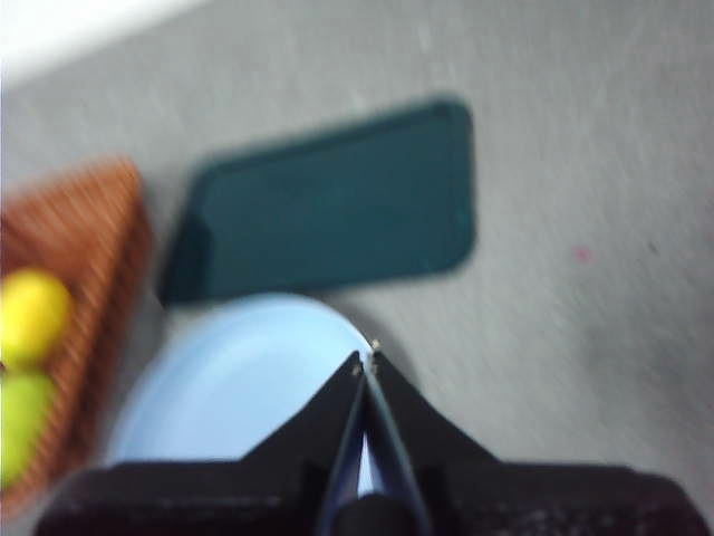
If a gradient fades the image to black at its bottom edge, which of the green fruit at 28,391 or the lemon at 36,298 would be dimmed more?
the green fruit
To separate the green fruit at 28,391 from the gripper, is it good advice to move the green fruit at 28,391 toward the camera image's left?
yes
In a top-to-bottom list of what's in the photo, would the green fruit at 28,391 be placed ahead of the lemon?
no
